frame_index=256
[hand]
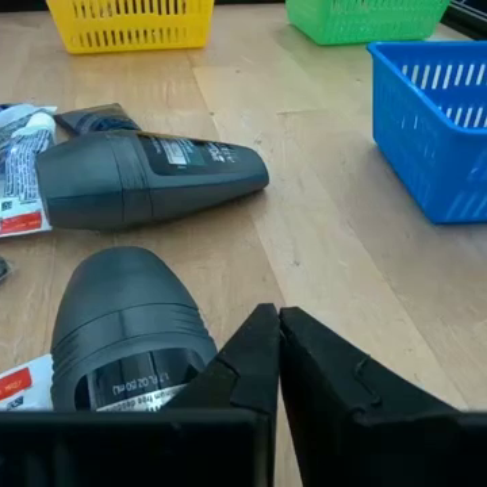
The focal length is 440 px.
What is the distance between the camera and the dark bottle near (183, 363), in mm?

110

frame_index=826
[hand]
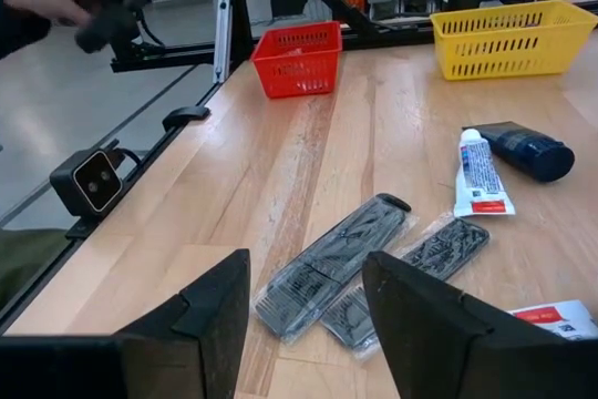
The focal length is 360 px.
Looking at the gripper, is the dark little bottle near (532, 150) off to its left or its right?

right

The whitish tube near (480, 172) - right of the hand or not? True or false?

true

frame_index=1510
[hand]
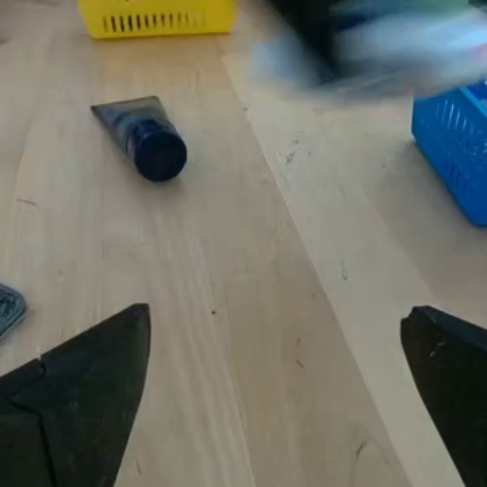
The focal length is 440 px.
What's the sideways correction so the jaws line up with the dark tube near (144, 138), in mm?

left: 56

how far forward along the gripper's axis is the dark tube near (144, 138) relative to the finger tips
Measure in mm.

137

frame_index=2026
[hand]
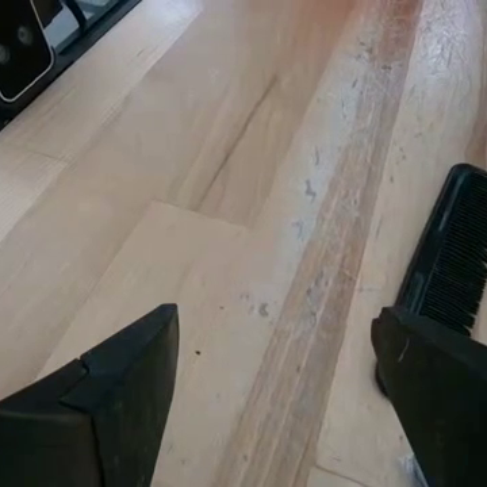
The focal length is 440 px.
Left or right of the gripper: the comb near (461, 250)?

right

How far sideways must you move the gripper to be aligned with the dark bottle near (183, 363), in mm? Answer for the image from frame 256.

left: 22

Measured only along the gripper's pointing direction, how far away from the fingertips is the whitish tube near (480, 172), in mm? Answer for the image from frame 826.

163

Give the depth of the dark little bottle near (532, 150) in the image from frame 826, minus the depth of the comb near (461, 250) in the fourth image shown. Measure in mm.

86

